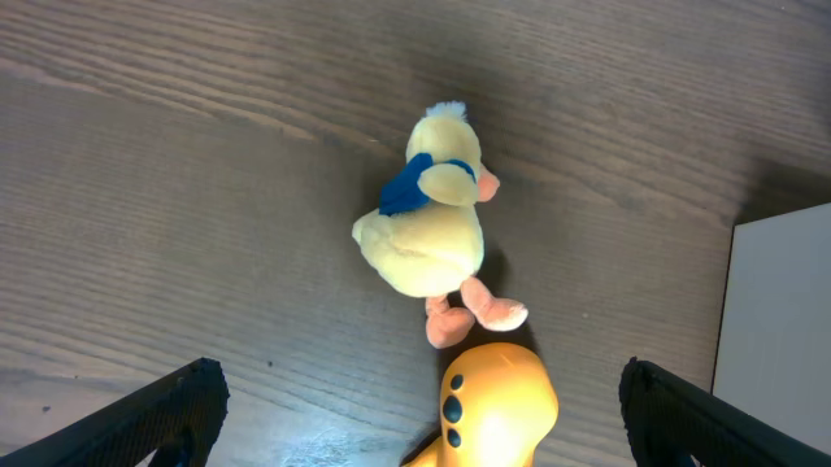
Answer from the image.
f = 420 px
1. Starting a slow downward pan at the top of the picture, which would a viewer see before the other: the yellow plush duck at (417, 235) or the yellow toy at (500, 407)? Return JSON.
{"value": "the yellow plush duck"}
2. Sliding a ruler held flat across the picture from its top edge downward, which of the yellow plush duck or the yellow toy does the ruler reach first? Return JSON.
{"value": "the yellow plush duck"}
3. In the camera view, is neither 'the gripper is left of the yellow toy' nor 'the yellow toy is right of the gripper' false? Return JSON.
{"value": "yes"}
